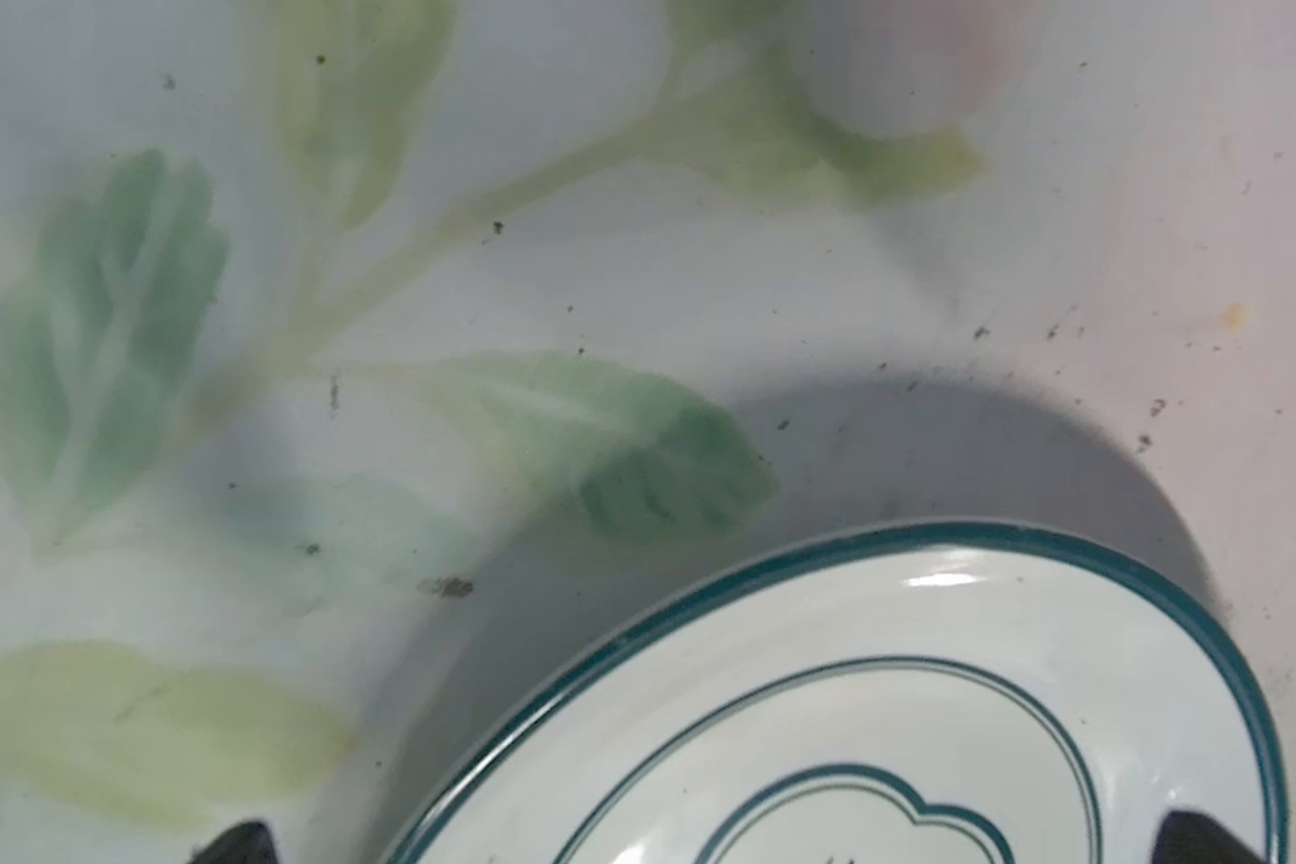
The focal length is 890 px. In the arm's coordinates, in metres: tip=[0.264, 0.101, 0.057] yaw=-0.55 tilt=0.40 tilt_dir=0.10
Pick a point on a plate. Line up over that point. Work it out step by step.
Plate: at (779, 822)
Where the gripper would land: (620, 595)
Gap right in the image ≈ 0.025 m
Gap up in the image ≈ -0.043 m
Image right, in the arm's axes = (cos(yaw), sin(yaw)) = (cos(-0.55), sin(-0.55)) = (0.853, -0.523)
Image up, in the arm's axes = (-sin(yaw), cos(yaw)) = (0.523, 0.853)
Move = gap right · image right + gap up · image up = 0.025 · (0.853, -0.523) + (-0.043) · (0.523, 0.853) = (-0.001, -0.050) m
Goal = tip + move = (0.264, 0.101) + (-0.001, -0.050) = (0.263, 0.051) m
Length of the move = √((-0.001)² + (-0.050)²) = 0.050 m
Lined up to begin with (within 0.02 m)? 0.050 ≥ 0.02, so no
